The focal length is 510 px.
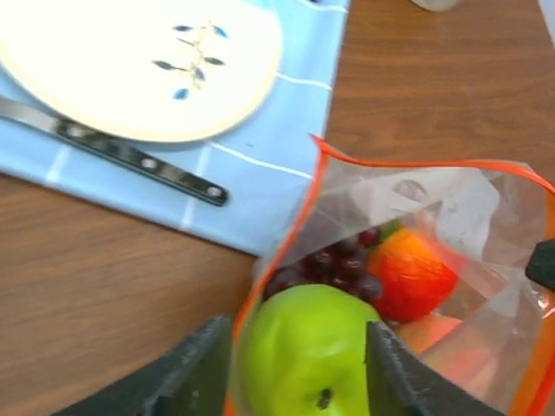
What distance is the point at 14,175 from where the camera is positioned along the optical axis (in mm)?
311

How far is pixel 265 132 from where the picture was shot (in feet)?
1.292

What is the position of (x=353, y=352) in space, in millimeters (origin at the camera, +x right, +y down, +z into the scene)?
(35, 66, 226)

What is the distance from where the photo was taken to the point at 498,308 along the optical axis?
0.184m

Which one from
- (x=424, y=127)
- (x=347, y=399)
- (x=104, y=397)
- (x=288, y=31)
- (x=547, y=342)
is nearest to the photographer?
(x=104, y=397)

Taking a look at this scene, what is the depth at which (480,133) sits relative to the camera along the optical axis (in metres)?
0.507

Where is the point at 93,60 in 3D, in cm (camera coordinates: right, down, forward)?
(-11.8, -9.4, 34.7)

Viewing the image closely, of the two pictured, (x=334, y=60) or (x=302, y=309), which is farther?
(x=334, y=60)

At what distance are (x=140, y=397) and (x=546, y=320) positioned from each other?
13.7 centimetres

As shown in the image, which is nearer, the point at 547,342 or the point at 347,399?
the point at 547,342

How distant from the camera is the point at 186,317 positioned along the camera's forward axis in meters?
0.332

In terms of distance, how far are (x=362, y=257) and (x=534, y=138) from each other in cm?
33.3

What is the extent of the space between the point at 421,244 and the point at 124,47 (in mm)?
239

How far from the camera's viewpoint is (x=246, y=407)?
0.776 ft

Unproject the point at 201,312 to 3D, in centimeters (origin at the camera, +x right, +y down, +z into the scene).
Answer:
(-5.0, 6.9, 33.7)

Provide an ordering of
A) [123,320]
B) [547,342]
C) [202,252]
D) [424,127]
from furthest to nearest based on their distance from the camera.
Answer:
[424,127]
[202,252]
[123,320]
[547,342]

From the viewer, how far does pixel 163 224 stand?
0.344 m

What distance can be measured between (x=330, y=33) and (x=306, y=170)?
131 mm

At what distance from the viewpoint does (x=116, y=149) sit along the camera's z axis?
1.097 feet

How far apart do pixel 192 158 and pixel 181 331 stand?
0.391 feet

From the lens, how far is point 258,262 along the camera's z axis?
36.2 cm

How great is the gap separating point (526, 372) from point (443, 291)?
0.171 m

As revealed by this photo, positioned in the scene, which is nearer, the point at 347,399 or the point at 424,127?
the point at 347,399
